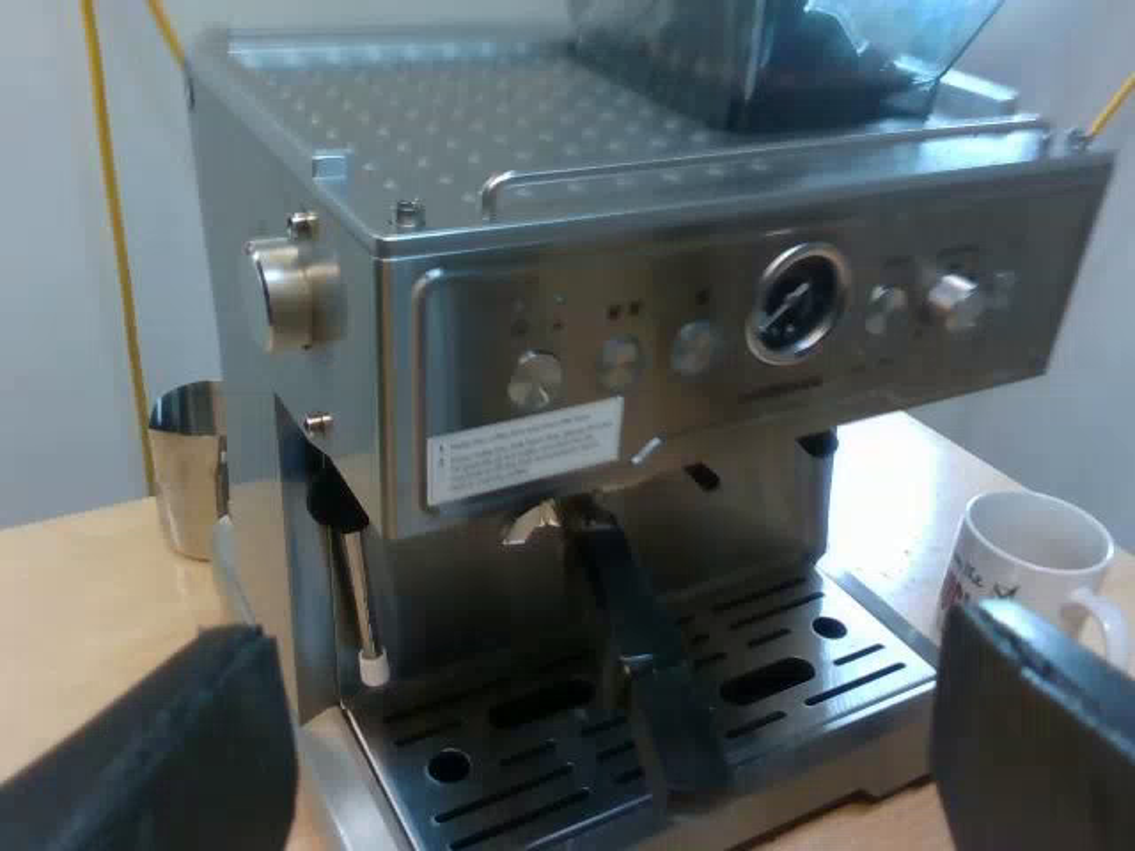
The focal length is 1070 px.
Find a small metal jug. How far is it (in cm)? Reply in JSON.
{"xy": [187, 465], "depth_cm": 64.1}
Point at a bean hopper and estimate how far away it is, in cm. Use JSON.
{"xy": [781, 54], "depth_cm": 38.1}
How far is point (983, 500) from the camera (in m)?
0.63
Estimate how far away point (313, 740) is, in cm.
49.0
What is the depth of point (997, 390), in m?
1.63
